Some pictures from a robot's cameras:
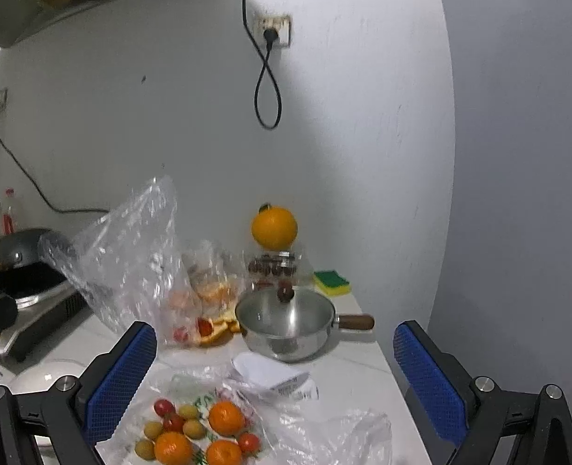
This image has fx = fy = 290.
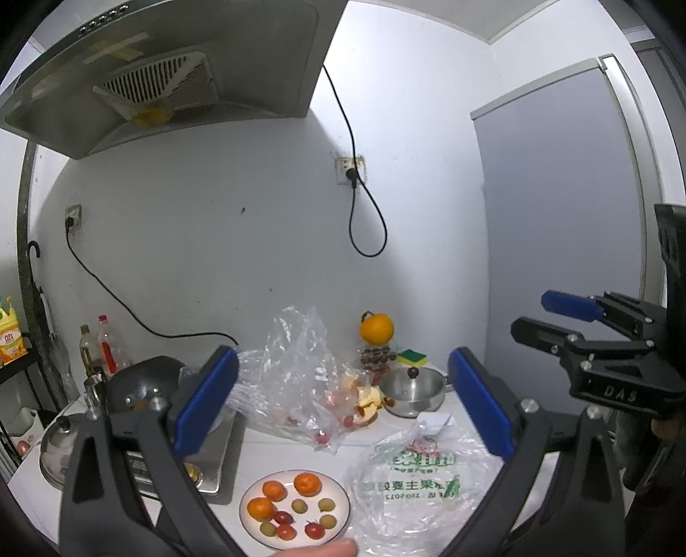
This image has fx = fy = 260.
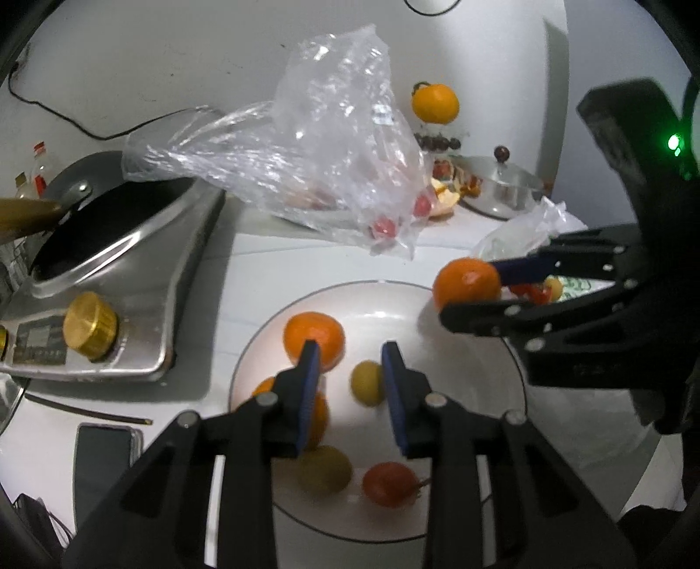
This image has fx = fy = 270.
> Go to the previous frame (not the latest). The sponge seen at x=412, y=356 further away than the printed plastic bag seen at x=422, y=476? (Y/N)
Y
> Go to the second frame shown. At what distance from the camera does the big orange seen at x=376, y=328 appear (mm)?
The big orange seen at x=376, y=328 sits about 701mm away.
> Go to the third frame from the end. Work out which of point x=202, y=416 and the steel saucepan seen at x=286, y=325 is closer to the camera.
The nearer one is point x=202, y=416.
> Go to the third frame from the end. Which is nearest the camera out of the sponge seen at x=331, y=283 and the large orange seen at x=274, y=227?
The large orange is nearer.
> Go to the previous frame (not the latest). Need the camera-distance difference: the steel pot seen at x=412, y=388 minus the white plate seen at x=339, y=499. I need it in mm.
Roughly 256mm farther from the camera.
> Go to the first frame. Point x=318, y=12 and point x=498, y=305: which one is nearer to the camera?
I'd say point x=498, y=305.
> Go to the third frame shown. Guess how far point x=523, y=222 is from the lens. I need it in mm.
It's roughly 241mm from the lens.
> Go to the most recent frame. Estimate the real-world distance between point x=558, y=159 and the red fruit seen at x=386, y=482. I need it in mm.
Estimated: 1169mm.
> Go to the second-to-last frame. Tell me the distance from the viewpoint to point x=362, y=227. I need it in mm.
I'd estimate 799mm.
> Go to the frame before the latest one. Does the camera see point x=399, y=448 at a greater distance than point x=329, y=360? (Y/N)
N
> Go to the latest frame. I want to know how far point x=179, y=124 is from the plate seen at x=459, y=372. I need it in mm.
Approximately 453mm.
